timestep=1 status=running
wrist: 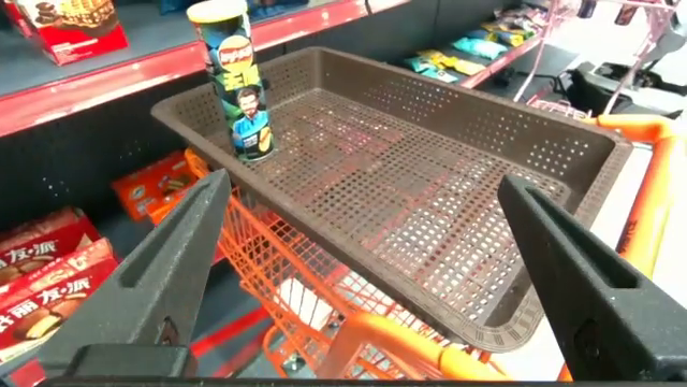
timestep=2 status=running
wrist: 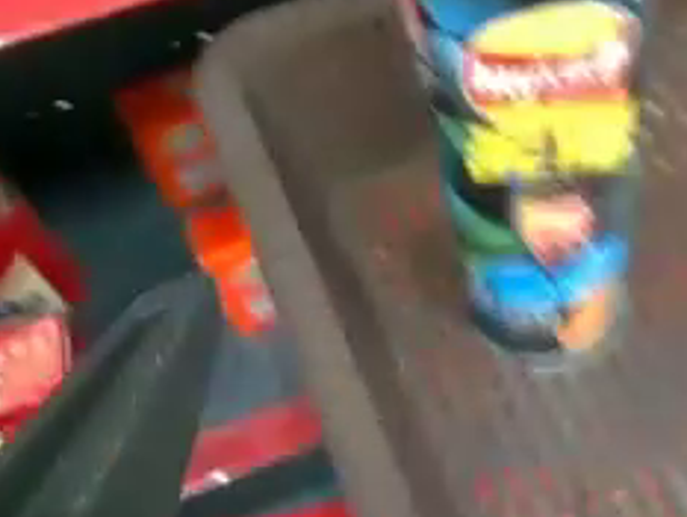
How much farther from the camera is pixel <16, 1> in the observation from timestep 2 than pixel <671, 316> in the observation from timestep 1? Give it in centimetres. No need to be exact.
31
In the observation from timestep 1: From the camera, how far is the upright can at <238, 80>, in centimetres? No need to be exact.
47
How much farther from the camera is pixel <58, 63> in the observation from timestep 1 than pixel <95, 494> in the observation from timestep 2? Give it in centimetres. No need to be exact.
39
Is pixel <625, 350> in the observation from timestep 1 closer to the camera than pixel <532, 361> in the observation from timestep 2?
yep
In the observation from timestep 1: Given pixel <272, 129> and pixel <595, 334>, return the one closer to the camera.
pixel <595, 334>
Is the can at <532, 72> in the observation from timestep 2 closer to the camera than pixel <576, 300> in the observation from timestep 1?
nope
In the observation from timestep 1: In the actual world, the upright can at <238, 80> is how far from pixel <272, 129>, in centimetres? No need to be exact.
15
